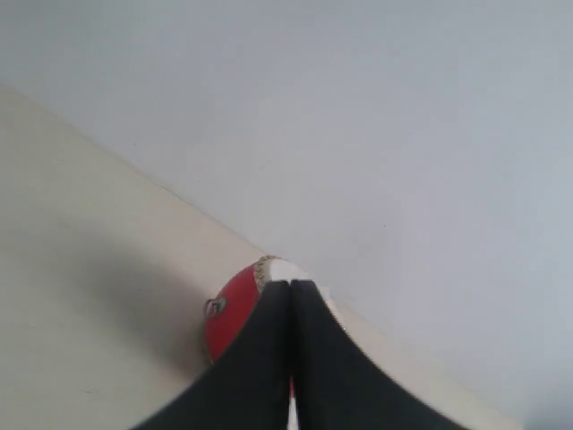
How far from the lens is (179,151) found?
2.198 feet

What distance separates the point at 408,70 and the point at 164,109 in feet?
1.186

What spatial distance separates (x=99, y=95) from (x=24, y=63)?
0.099 metres

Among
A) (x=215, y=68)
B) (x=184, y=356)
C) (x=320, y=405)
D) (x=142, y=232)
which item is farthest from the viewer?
(x=215, y=68)

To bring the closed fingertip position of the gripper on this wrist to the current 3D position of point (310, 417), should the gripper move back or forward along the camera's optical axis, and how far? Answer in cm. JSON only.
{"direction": "back", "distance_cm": 5.4}

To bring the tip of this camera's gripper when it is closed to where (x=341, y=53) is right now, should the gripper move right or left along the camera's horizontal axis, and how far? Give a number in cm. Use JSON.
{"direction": "right", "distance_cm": 7.9}

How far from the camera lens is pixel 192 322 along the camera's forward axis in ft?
1.570

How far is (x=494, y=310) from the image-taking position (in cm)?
86.8

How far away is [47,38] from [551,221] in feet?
2.787

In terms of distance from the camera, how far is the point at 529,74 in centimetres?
67.1

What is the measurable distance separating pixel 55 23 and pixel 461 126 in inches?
23.58

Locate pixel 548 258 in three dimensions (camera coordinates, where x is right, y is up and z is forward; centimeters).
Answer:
(48.8, -11.8, 82.5)

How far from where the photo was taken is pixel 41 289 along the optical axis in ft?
1.249

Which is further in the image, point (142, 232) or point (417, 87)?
point (417, 87)

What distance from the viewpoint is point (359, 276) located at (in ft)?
2.635

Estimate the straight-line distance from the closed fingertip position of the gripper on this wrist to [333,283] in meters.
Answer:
0.703

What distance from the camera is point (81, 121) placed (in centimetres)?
63.6

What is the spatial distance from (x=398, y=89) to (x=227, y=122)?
10.24 inches

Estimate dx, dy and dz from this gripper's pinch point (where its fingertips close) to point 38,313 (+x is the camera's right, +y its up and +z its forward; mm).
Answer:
(-201, -64, 240)

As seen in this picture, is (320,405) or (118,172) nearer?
(320,405)

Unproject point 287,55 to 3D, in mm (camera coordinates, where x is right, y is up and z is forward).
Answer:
(4, 196, 624)

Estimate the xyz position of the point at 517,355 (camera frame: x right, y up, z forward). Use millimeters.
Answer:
(484, -333, 926)

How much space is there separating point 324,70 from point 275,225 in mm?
263

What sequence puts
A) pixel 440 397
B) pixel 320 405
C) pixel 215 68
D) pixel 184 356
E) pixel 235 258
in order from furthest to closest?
pixel 440 397, pixel 235 258, pixel 215 68, pixel 184 356, pixel 320 405

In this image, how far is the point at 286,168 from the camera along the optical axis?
699mm

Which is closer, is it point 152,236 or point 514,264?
point 152,236

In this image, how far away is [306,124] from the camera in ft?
2.202
